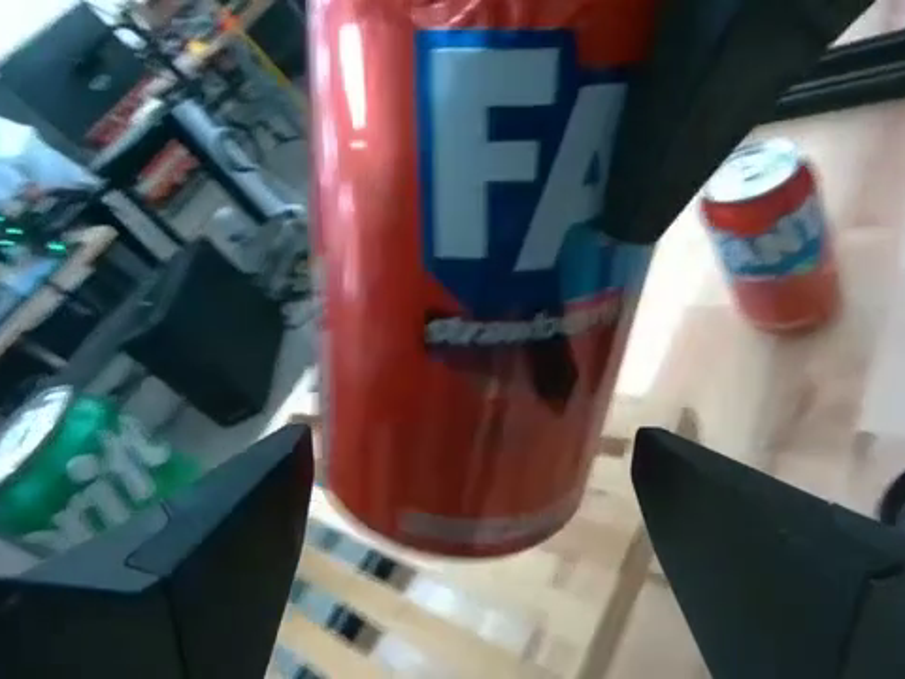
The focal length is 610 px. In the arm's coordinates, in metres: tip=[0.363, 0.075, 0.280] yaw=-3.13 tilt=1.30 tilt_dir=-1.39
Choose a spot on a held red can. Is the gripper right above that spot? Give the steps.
Held red can: at (470, 266)
Spot straight below the gripper: (474, 451)
Error right in the image ≈ 0.015 m
Error up in the image ≈ 0.006 m
Image right, in the arm's axes = (cos(yaw), sin(yaw)) = (cos(-3.13), sin(-3.13)) = (-1.000, -0.012)
Image up, in the arm's axes = (-sin(yaw), cos(yaw)) = (0.012, -1.000)
Move = error right · image right + error up · image up = 0.015 · (-1.000, -0.012) + 0.006 · (0.012, -1.000) = (-0.015, -0.006) m
New position = tip + move = (0.363, 0.075) + (-0.015, -0.006) = (0.348, 0.069) m
Distance to move = √((-0.015)² + (-0.006)²) = 0.016 m
Lined up (within 0.02 m)? 0.016 < 0.02, so yes
